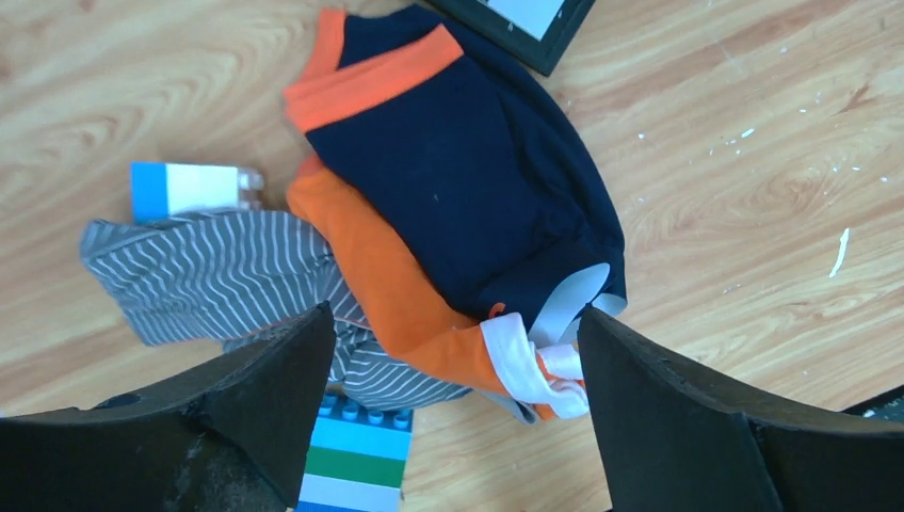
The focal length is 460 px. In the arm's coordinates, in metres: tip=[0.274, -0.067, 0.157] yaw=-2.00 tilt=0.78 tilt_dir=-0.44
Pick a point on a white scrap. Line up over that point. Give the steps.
White scrap: pixel (845, 235)
Where the gripper would land: (453, 274)
Offset right in the image ≈ 0.266 m
Offset up in the image ≈ 0.022 m
Image right, in the arm's axes = (cos(yaw), sin(yaw)) = (cos(-2.00), sin(-2.00)) = (-0.416, -0.909)
Image up, in the arm's axes = (-sin(yaw), cos(yaw)) = (0.909, -0.416)
Move = offset right * image right + offset up * image up = 0.266 * (-0.416, -0.909) + 0.022 * (0.909, -0.416) = (-0.091, -0.251) m
New position = tip + move = (0.274, -0.067) + (-0.091, -0.251) = (0.183, -0.318) m
Length of the move = sqrt((-0.091)^2 + (-0.251)^2) = 0.267 m
Lined up before moving (within 0.02 m)? 0.267 >= 0.02, so no
